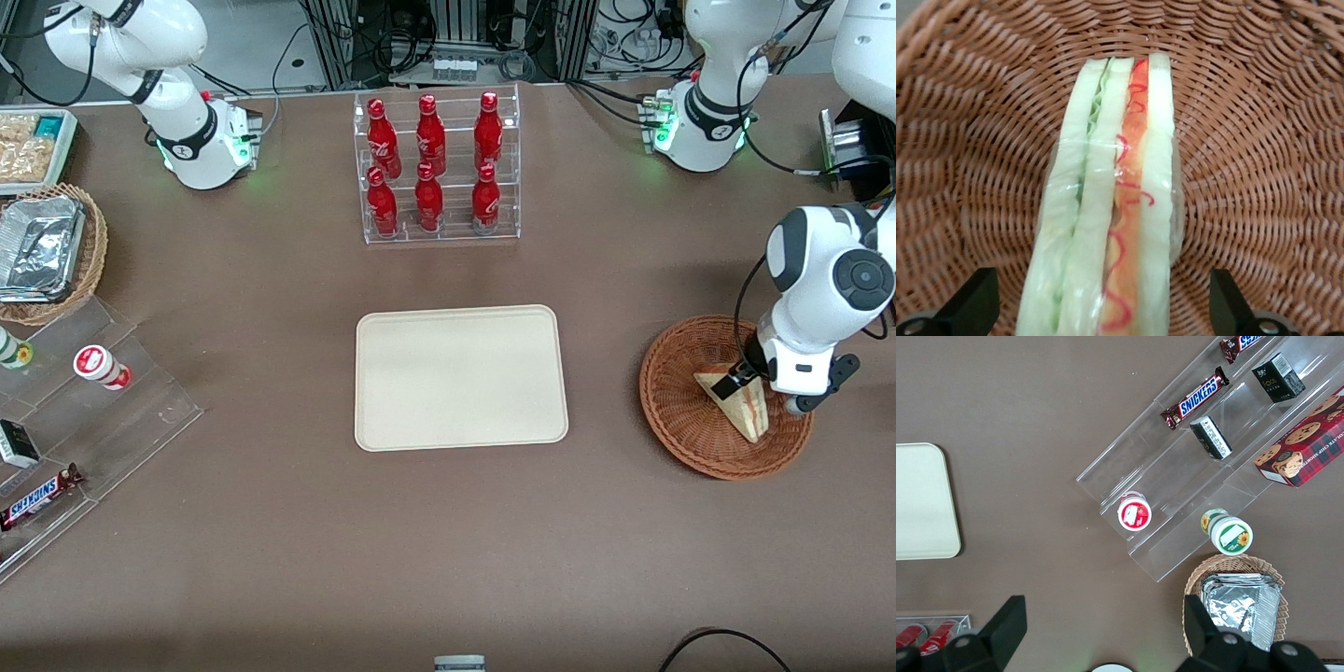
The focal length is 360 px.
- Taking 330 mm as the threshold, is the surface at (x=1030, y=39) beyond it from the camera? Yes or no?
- No
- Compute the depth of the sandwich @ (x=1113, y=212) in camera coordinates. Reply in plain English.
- Roughly 135 mm.
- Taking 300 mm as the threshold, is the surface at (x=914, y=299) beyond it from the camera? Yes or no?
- No
